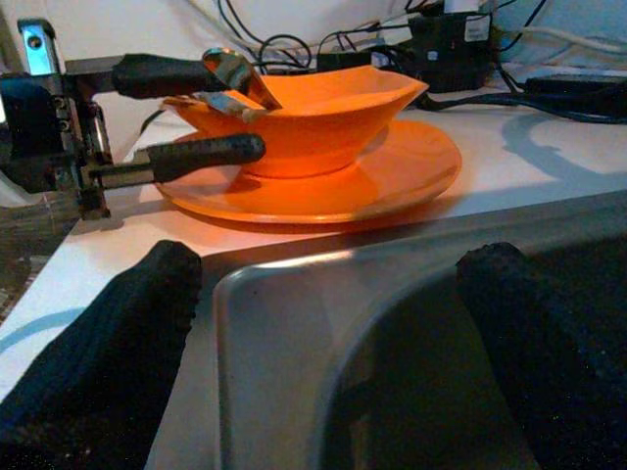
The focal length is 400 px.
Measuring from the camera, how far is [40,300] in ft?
0.564

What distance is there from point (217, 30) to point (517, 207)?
640mm

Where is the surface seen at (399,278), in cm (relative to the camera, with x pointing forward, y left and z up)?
(17.0, -3.7, -2.2)

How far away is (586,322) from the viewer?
0.065m

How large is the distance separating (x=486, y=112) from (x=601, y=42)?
0.465 ft

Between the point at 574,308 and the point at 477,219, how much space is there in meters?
0.152

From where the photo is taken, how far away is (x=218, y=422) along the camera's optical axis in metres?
0.110

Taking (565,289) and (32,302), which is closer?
(565,289)

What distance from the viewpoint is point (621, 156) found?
0.290 metres

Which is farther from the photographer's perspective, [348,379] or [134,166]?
[134,166]

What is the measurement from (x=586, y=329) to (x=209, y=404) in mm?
98

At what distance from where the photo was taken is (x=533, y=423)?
0.070 meters

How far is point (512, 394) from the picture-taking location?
77 mm

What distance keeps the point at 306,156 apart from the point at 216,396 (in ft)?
0.522

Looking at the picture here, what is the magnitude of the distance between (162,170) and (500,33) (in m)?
0.569

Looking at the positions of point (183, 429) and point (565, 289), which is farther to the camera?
point (183, 429)

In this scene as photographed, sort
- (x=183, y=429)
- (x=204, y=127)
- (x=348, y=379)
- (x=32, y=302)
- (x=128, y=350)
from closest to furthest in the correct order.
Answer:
1. (x=128, y=350)
2. (x=183, y=429)
3. (x=348, y=379)
4. (x=32, y=302)
5. (x=204, y=127)

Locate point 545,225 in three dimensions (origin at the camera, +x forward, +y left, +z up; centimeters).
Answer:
(20.5, -12.1, 0.1)

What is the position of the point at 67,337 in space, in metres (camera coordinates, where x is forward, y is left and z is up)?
(0.064, 0.041, -0.018)

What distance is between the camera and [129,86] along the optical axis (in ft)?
0.636

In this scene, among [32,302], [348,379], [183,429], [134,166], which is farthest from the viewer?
[134,166]

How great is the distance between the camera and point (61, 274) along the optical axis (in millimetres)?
188

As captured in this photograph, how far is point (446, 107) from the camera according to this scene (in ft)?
1.553
